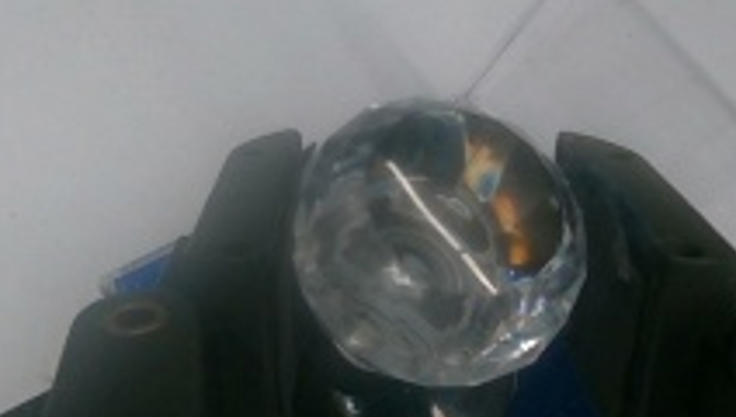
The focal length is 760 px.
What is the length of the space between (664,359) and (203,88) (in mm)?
132

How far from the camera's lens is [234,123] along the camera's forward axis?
0.177m

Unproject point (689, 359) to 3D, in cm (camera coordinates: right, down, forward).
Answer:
(3.3, 1.5, 7.7)

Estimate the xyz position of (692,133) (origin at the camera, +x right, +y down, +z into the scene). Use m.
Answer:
(0.084, -0.019, 0.194)

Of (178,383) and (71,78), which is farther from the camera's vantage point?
(71,78)

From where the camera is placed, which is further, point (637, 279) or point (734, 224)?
point (734, 224)

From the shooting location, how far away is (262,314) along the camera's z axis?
7.6cm

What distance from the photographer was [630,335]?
81 mm

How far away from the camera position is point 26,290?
15.4 centimetres

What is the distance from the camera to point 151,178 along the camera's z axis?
16.8cm

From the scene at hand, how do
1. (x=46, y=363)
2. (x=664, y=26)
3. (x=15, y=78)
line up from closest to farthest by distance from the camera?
(x=46, y=363) → (x=15, y=78) → (x=664, y=26)

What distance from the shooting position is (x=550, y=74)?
0.196m

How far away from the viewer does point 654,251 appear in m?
0.076

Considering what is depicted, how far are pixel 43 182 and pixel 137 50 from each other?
40 millimetres

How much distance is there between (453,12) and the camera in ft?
0.660

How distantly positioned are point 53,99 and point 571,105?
0.414 ft

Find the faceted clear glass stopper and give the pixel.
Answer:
(439,241)
